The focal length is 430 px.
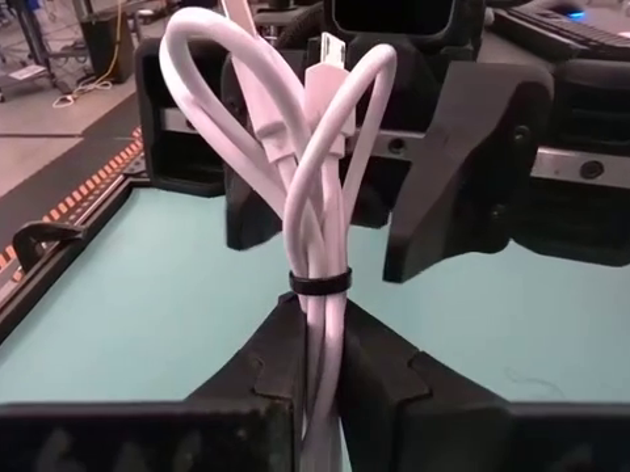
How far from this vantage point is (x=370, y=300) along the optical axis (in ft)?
1.57

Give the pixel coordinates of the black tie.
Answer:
[320, 283]

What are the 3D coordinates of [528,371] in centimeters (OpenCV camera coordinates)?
(19.4, 12.5, 40.3)

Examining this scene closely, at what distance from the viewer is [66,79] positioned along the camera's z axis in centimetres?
389.0

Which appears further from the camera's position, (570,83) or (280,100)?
(570,83)

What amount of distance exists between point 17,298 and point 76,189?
226.0cm

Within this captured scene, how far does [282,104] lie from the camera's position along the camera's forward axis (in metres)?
0.09

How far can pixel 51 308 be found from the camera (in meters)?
0.46

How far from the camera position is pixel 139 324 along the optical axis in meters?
0.45

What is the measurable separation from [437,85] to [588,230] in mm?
75

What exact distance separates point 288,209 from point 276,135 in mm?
17

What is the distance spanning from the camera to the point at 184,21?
8.4 cm

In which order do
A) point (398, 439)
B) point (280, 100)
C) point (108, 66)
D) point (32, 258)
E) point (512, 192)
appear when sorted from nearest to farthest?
point (398, 439) → point (280, 100) → point (512, 192) → point (32, 258) → point (108, 66)

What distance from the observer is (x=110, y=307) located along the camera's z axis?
46.6 cm

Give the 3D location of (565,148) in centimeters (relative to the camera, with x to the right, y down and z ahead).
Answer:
(8.6, -3.0, 15.4)

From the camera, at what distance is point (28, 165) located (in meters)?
2.65

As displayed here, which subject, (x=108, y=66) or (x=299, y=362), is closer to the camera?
(x=299, y=362)

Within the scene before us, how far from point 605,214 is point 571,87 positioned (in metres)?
0.05
